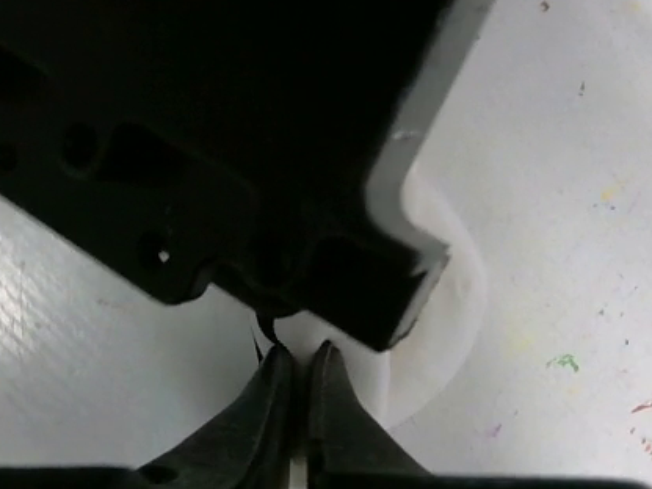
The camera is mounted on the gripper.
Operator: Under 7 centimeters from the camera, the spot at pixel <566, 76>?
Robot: No
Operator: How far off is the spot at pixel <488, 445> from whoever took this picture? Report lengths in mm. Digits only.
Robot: 174
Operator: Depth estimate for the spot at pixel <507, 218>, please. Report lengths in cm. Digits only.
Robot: 17.6
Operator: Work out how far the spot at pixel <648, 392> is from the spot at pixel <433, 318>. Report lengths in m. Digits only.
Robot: 0.076
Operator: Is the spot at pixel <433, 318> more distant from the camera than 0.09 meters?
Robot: Yes
